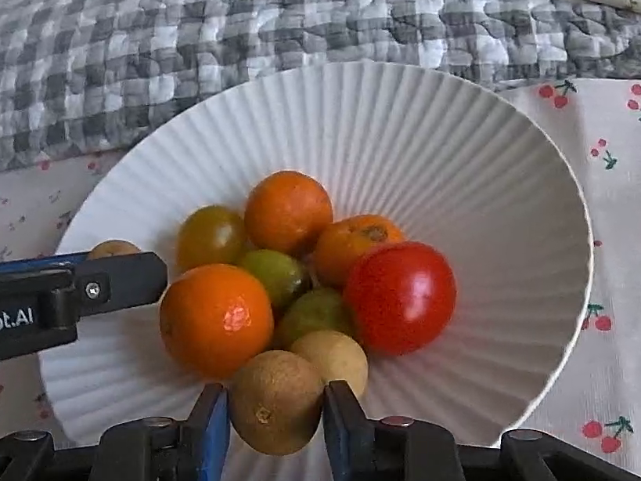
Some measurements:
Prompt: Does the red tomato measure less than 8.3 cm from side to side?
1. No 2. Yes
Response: 2.

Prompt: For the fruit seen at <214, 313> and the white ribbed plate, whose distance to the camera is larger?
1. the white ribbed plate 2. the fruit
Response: 1.

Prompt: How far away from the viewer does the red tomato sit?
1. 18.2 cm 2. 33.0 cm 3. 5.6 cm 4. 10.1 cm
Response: 1.

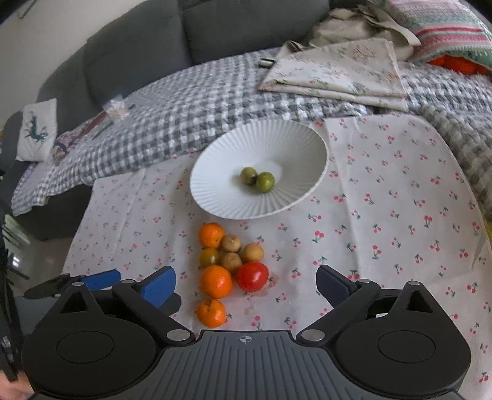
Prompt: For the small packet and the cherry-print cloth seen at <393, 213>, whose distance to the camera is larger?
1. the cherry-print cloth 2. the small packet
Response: 2.

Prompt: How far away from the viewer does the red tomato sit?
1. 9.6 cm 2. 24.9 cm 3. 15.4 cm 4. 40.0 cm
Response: 2.

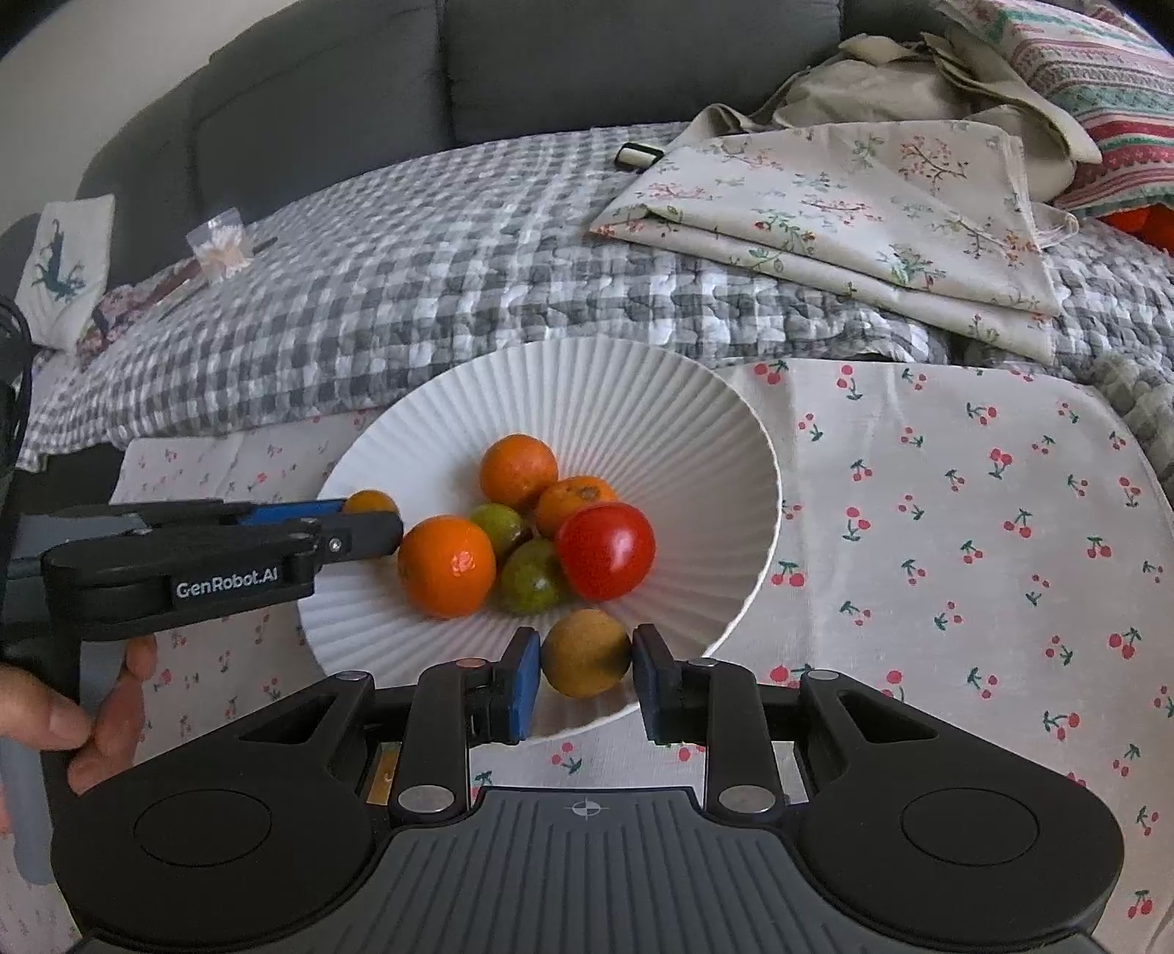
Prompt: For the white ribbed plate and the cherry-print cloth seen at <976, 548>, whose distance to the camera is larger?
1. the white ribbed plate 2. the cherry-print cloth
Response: 1.

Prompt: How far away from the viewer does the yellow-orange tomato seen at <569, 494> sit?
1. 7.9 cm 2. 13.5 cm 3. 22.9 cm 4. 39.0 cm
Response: 3.

